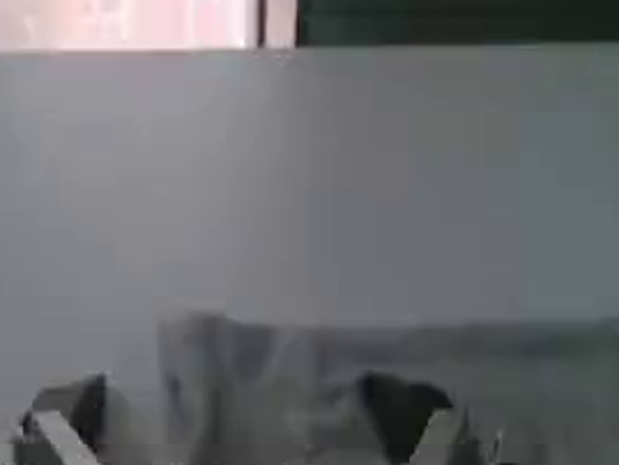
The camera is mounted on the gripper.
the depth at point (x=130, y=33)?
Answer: 156.2 cm
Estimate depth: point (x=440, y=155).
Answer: 35.9 cm
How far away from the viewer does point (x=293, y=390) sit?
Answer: 22.5 cm
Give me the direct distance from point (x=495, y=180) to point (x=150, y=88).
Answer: 18.6 cm
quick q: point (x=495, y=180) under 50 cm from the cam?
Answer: Yes
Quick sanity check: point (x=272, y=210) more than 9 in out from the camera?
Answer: Yes
